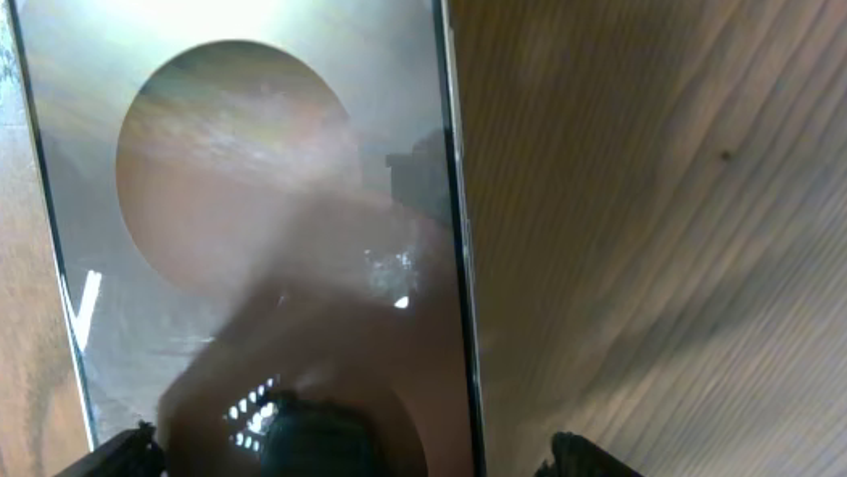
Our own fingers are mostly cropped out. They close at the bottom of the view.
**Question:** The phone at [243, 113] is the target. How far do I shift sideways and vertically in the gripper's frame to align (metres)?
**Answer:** 0.039 to the left and 0.046 up

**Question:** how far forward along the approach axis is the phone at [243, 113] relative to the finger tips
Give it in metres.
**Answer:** 0.104

